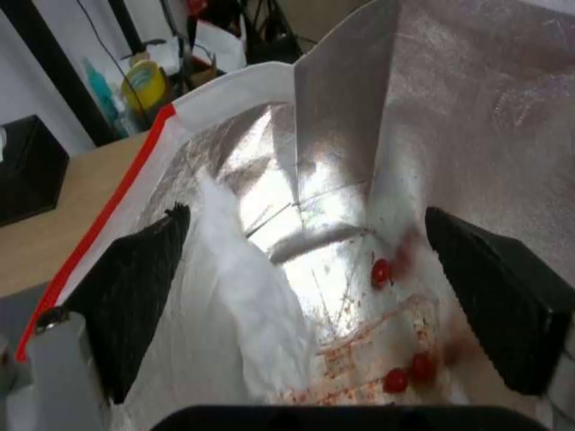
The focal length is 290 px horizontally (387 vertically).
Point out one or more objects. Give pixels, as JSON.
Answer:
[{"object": "white tissue", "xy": [251, 287]}]

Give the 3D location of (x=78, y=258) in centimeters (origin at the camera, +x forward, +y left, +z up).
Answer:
(17.4, 12.5, -2.0)

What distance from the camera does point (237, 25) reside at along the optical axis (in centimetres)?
218.4

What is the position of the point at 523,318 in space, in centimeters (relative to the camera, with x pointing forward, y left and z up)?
(7.7, -6.3, -2.1)

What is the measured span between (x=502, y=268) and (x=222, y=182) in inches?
9.54

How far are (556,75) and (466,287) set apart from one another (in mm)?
169

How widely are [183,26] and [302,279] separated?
2040 mm

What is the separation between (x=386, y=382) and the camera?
361 millimetres

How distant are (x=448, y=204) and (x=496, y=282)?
9.62 inches

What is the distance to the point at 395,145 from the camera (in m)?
0.34

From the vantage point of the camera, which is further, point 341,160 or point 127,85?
point 127,85

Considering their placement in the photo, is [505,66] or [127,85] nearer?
[505,66]

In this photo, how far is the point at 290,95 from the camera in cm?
25.4

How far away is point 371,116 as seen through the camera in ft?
1.08

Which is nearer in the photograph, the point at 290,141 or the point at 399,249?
the point at 290,141

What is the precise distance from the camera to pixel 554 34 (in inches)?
7.10

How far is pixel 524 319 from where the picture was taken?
76 mm

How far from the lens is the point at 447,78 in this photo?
10.09 inches
